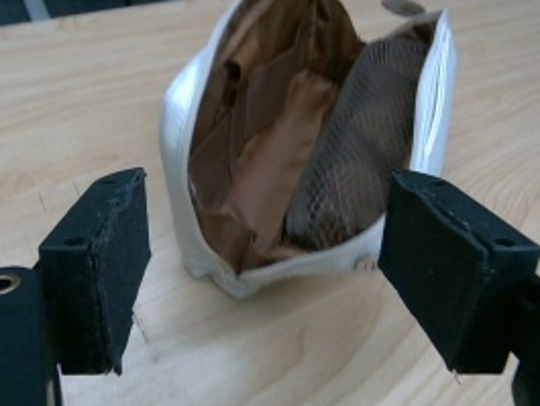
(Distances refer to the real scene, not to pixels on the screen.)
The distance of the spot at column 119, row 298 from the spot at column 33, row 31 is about 36 centimeters.
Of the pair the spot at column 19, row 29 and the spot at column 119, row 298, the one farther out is the spot at column 19, row 29.
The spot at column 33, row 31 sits 36 centimeters from the camera.
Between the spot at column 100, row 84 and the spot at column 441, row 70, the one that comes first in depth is the spot at column 441, row 70.
